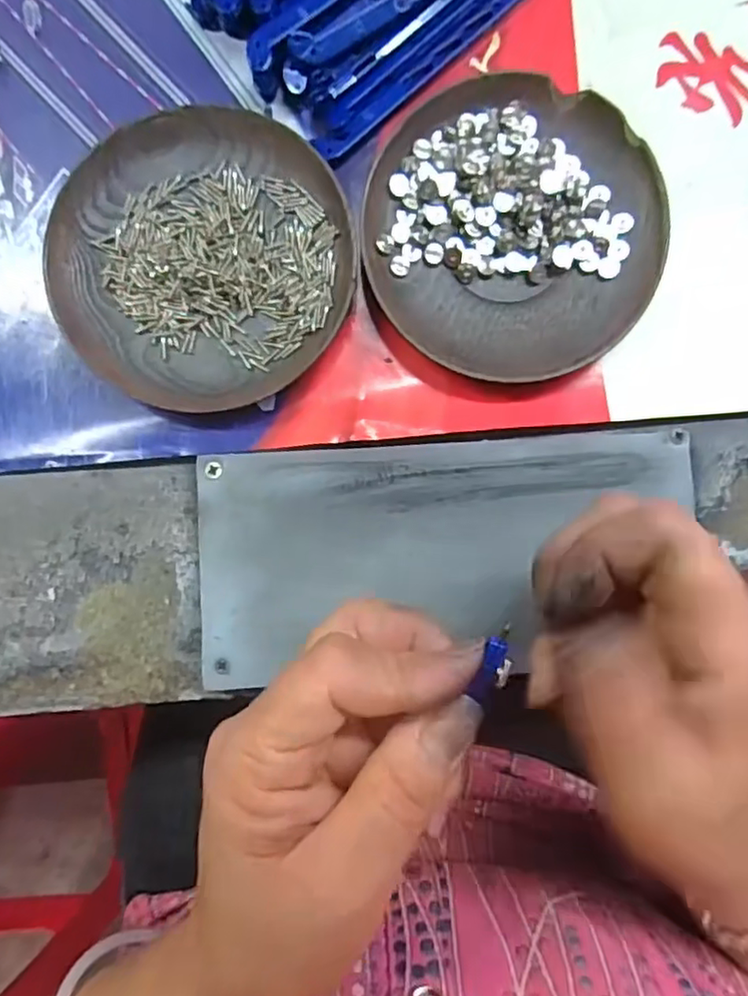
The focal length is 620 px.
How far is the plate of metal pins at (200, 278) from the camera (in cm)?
24.8
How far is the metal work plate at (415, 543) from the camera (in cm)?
24.6
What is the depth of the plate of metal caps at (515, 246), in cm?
24.6
